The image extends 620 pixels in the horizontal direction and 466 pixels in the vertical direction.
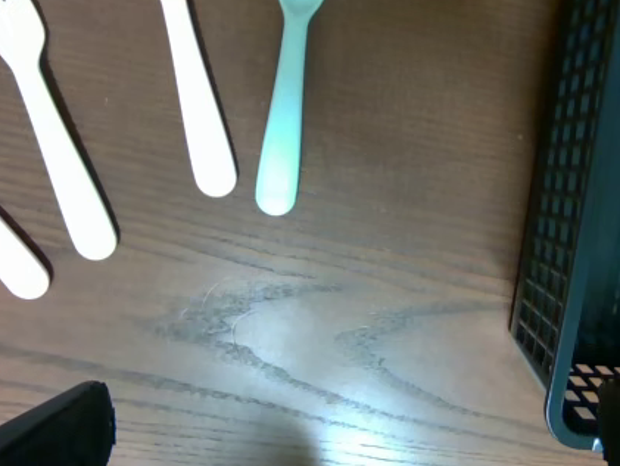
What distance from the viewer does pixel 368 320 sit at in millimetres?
281

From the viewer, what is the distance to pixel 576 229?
19.5 centimetres

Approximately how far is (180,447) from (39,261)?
134 millimetres

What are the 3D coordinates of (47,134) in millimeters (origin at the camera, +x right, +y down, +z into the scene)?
(-137, -52, 270)

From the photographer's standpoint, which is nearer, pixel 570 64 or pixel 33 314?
pixel 570 64

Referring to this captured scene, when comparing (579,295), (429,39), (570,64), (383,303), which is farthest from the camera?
(383,303)

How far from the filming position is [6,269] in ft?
0.93

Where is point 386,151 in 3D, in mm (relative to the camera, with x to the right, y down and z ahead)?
(44, -46, 267)

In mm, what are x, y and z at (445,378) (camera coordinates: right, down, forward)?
(83, 89, 285)

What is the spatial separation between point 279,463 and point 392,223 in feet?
0.54

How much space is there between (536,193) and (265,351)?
0.591 feet

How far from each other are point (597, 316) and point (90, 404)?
28.2 centimetres

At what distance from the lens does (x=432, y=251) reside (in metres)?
0.27

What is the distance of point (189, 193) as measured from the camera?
0.902ft

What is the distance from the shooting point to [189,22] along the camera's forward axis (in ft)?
0.85

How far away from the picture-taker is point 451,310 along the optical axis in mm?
278

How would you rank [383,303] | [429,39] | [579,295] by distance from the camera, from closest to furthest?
[579,295] < [429,39] < [383,303]

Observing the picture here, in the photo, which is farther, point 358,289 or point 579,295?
point 358,289

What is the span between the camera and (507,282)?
0.900 ft

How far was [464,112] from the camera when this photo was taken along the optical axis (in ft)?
0.86

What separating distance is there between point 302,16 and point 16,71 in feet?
0.49

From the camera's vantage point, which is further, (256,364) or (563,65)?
(256,364)

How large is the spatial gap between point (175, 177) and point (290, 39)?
0.320ft
